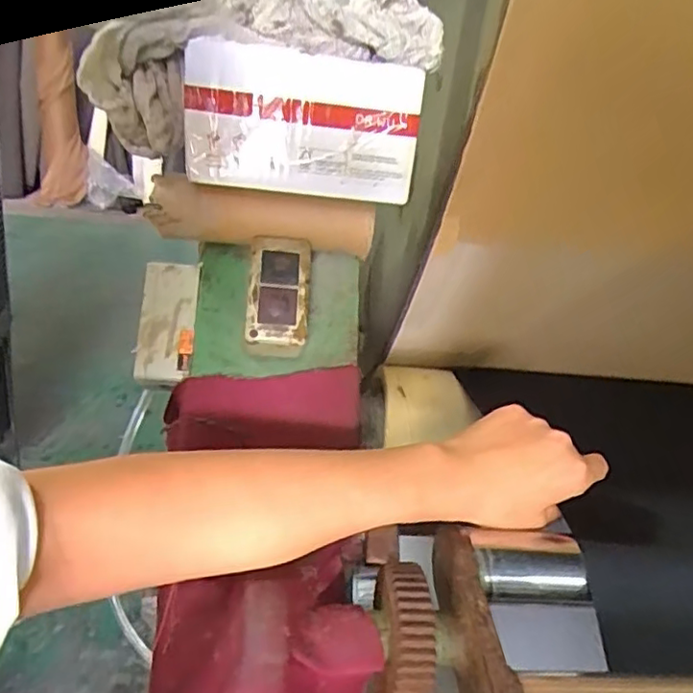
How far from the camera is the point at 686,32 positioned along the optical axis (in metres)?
0.49

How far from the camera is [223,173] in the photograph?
0.40 m

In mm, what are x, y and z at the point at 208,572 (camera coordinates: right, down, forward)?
(-77, 126, 343)

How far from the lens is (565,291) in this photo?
0.64 m

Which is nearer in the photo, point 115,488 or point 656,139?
point 115,488

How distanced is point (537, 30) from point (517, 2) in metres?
0.03

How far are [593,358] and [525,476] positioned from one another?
37.4 cm

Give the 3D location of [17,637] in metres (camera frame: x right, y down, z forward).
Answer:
(-0.790, 0.700, 1.482)

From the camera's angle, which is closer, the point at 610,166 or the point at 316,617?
the point at 316,617

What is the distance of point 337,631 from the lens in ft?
1.11

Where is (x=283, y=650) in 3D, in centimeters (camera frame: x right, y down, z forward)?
(-3.2, 15.6, 31.7)

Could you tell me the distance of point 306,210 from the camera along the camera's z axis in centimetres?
42.7

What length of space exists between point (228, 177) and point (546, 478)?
0.932 feet

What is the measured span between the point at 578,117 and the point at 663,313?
0.964 feet

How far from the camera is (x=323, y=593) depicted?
36.1cm

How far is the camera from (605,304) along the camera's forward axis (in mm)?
664

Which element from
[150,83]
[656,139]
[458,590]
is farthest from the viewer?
[656,139]

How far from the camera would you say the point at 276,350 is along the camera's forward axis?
42.4cm

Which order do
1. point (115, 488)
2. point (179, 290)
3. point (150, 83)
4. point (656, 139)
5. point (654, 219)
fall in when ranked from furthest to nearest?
1. point (654, 219)
2. point (656, 139)
3. point (179, 290)
4. point (150, 83)
5. point (115, 488)

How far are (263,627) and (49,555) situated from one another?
0.370 feet

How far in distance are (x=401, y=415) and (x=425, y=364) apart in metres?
0.08

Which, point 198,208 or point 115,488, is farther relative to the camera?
point 198,208

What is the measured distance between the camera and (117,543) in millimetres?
316
